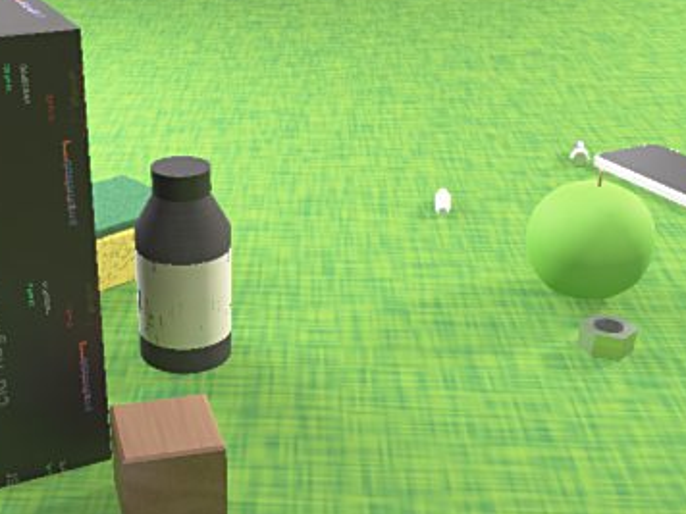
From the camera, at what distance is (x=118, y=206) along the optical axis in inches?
25.15

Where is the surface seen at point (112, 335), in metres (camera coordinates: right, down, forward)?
(-0.128, 0.044, 0.577)

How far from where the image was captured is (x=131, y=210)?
63.4cm

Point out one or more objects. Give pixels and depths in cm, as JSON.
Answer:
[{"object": "nut", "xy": [607, 337], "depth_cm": 57.4}]

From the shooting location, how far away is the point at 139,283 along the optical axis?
0.535 metres

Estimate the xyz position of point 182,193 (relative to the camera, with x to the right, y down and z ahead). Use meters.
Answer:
(-0.079, -0.031, 0.512)

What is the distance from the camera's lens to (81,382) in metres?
0.448

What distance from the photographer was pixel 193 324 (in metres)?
0.533

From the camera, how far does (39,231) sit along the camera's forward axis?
16.23 inches

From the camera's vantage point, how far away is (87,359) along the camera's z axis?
17.54 inches

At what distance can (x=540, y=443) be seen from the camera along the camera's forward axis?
504mm
